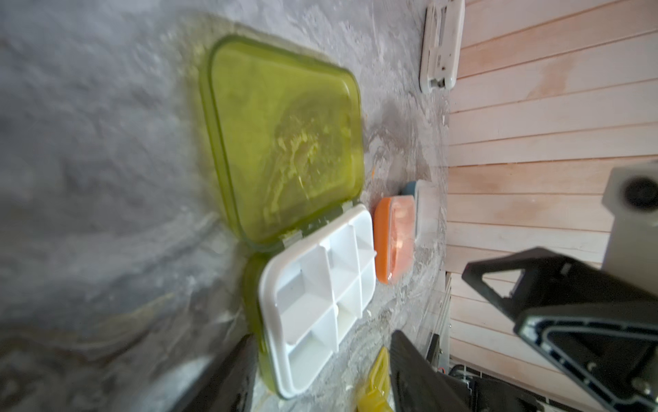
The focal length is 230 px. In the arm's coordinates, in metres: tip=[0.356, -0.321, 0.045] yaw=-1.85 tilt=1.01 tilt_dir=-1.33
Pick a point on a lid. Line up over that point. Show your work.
Lid: pixel (394, 220)
Spot straight below the gripper: (300, 331)
Error right in the image ≈ 0.111 m
Error up in the image ≈ 0.039 m
Image right, in the arm's axes = (cos(yaw), sin(yaw)) = (cos(-1.85), sin(-1.85)) = (-0.276, -0.961)
Image up, in the arm's axes = (-sin(yaw), cos(yaw)) = (0.961, -0.276)
Move = error right × image right + error up × image up = 0.111 × (-0.276, -0.961) + 0.039 × (0.961, -0.276) = (0.007, -0.117) m
New position = tip + move = (0.356, -0.321) + (0.007, -0.117) = (0.363, -0.438) m
Length of the move = √(0.007² + (-0.117)²) = 0.117 m
Lined up to begin with (within 0.02 m)? 0.117 ≥ 0.02, so no
